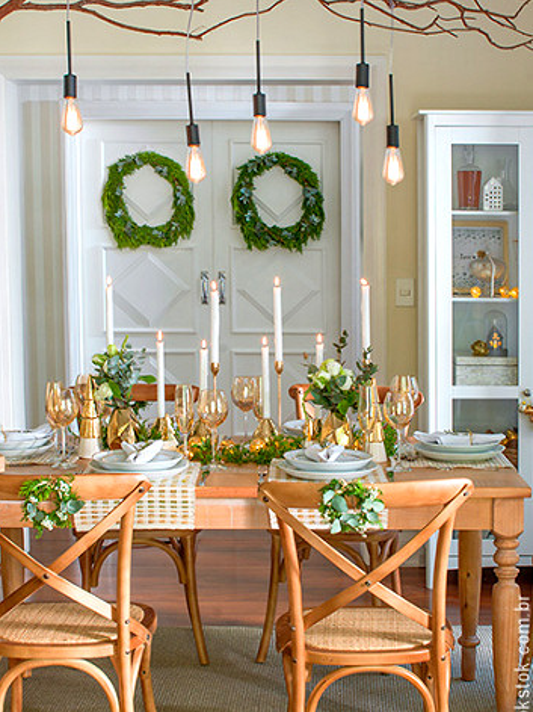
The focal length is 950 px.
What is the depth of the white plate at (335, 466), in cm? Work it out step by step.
Edge pixels: (284, 461), (373, 461)
Real size ~ 21.8 cm
Apparent size = 373 - 284 = 89 px
Depth = focal length * real size / apparent size = 950 * 21.8 / 89 = 232.7 cm
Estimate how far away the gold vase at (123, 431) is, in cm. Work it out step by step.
Edge pixels: (119, 408), (119, 448)
Real size ~ 12.0 cm
Apparent size = 448 - 408 = 40 px
Depth = focal length * real size / apparent size = 950 * 12.0 / 40 = 285.0 cm
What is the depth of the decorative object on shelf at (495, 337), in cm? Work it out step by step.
Edge pixels: (495, 311), (497, 356)
Real size ~ 19.2 cm
Apparent size = sqrt((497 - 495)**2 + (356 - 311)**2) = 45 px
Depth = focal length * real size / apparent size = 950 * 19.2 / 45 = 405.3 cm
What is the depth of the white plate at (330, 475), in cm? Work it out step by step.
Edge pixels: (275, 464), (374, 470)
Real size ~ 23.9 cm
Apparent size = sqrt((374 - 275)**2 + (470 - 464)**2) = 99 px
Depth = focal length * real size / apparent size = 950 * 23.9 / 99 = 229.3 cm
